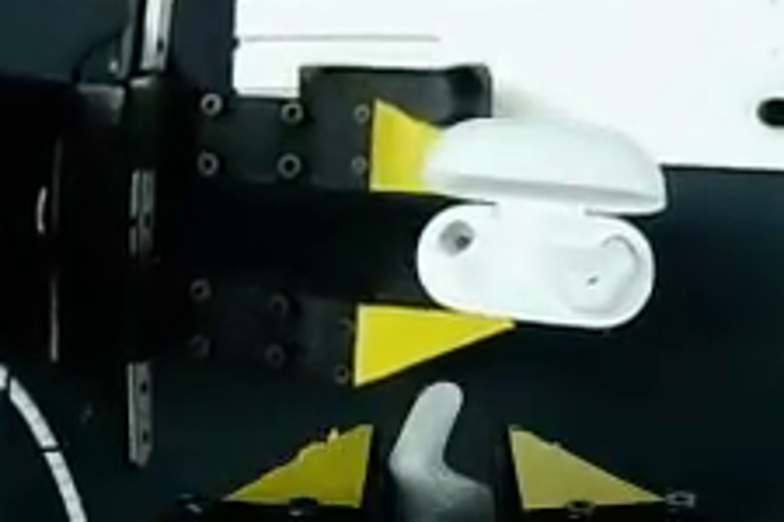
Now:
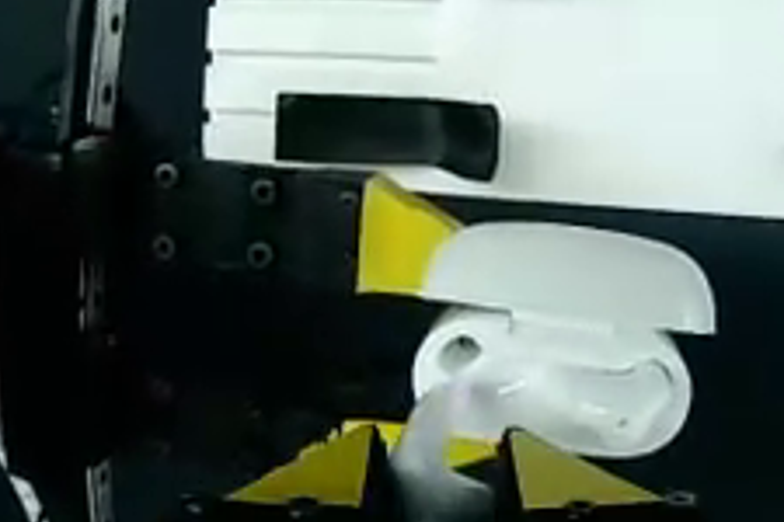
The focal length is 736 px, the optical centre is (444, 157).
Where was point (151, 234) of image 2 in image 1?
[197, 154]
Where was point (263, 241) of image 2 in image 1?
[292, 153]
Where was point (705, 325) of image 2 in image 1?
[660, 202]
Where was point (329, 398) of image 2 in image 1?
[345, 289]
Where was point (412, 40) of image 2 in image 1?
[417, 20]
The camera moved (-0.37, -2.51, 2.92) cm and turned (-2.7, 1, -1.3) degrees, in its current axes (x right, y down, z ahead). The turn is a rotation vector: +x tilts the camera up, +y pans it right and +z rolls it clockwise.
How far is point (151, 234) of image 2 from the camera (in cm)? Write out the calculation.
In image 1: (197, 154)
Lens distortion: too large to triangulate
Depth ≈ 13.9 cm
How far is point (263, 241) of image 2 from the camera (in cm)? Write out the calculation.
In image 1: (292, 153)
Lens distortion: small
Corrected for the turn = (292, 153) rotated by (2.7, -1, 1.3) degrees = (279, 115)
Disparity in y = 115 − 241 = -126 px
Pixels from centre = 115 − 157 = -42 px
Depth = (focal length × move down − pixels from centre × move ahead) ÷ disparity = (736 × (-2.51) − (-42) × 2.92) ÷ (-126) = (-1847.36 − (-122.64)) ÷ (-126) = -1724.72 ÷ (-126) = 13.7 cm
